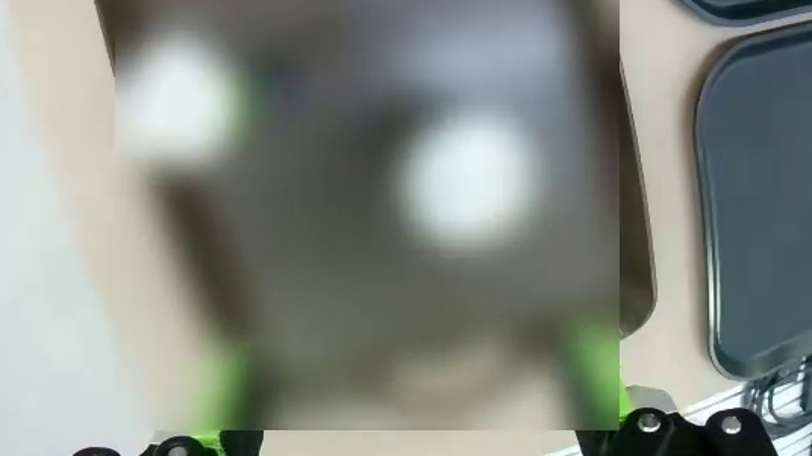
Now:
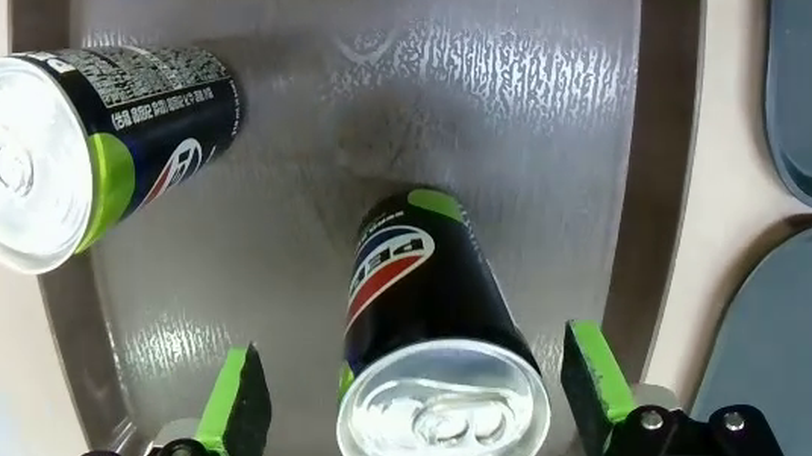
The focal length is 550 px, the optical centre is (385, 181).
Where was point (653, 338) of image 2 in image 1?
[638, 160]
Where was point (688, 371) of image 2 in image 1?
[689, 192]
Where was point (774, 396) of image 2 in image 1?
[780, 200]
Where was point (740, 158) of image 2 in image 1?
[656, 12]
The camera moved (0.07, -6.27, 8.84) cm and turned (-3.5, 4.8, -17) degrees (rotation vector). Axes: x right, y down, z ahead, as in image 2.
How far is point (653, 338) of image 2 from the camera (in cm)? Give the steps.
In image 1: (638, 160)
Lens distortion: too large to triangulate
Depth ≈ 22.5 cm
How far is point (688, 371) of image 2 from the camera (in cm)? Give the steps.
In image 1: (689, 192)
Lens distortion: too large to triangulate
Depth ≈ 25.9 cm
